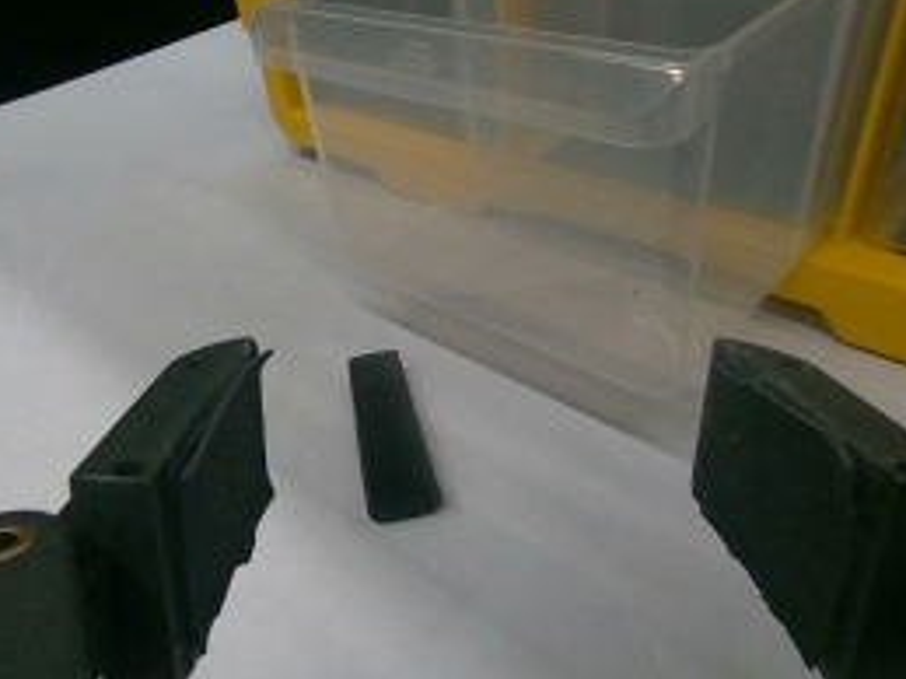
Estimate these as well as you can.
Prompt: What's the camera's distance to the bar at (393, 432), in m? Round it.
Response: 0.20

